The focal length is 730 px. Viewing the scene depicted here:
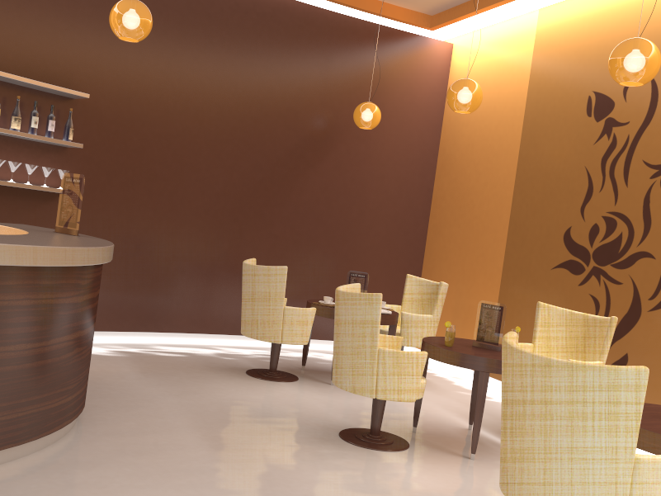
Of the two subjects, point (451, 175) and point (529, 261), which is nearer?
point (529, 261)

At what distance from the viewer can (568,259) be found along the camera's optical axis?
6744mm

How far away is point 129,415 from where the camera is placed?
4.70 meters

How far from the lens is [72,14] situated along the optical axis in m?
6.44

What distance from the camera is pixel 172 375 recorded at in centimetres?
603

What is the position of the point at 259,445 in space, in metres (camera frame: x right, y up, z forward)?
(-0.44, -1.21, 4.48)

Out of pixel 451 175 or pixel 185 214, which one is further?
pixel 451 175

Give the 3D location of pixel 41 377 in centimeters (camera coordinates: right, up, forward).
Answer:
(-148, -66, 369)

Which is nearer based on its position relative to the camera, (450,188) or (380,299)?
(380,299)

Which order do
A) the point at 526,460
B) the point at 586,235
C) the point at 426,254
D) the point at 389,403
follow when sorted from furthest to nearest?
the point at 426,254 → the point at 586,235 → the point at 389,403 → the point at 526,460

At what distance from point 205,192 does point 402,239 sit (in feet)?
8.35

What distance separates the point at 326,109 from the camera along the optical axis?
8236 mm

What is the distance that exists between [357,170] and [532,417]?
5.77m

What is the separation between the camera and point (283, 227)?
8.10m

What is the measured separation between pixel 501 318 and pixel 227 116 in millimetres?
3821

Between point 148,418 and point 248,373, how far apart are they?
6.01ft

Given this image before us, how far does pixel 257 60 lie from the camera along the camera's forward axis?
776 centimetres

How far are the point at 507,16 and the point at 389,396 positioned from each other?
494 cm

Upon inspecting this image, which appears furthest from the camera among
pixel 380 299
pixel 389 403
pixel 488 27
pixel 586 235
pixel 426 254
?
pixel 426 254

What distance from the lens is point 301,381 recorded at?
6.50m

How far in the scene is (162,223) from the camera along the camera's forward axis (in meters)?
7.31

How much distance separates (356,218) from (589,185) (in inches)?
109

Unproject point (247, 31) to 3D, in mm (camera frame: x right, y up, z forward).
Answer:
(-871, 2279, 7668)
